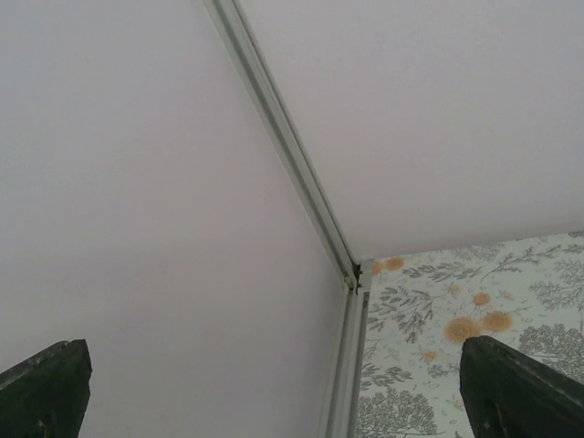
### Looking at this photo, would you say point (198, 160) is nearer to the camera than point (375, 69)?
Yes.

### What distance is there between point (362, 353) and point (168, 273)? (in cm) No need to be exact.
About 32 centimetres.

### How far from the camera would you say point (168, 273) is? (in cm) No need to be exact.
About 32 centimetres.

